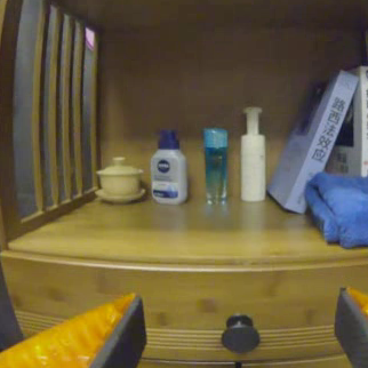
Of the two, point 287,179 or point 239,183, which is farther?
point 239,183

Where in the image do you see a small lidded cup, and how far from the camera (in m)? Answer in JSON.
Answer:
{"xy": [120, 181], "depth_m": 0.644}

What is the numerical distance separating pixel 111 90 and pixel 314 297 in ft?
1.902

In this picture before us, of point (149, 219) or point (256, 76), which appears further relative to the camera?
point (256, 76)

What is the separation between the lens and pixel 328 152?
0.525 m

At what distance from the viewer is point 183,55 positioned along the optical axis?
0.697 meters

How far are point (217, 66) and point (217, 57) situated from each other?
0.021m

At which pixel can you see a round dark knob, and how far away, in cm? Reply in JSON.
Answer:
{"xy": [240, 333], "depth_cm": 33.7}

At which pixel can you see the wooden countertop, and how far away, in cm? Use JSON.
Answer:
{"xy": [186, 235], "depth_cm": 46.6}

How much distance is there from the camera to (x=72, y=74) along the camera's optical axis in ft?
1.914

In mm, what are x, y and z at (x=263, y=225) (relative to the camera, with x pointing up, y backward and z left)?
(-65, -492, -105)

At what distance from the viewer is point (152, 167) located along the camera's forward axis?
2.162ft

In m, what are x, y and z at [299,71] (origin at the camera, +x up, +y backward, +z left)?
(0.252, -0.675, -0.223)

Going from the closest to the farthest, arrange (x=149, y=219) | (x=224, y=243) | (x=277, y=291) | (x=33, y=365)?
(x=33, y=365)
(x=277, y=291)
(x=224, y=243)
(x=149, y=219)

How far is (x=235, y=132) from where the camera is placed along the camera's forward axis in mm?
710

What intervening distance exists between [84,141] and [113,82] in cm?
14.9

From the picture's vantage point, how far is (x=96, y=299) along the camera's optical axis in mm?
387

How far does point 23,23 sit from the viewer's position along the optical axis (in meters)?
0.677

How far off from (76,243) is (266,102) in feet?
1.535

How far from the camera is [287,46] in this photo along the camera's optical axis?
67.0 cm
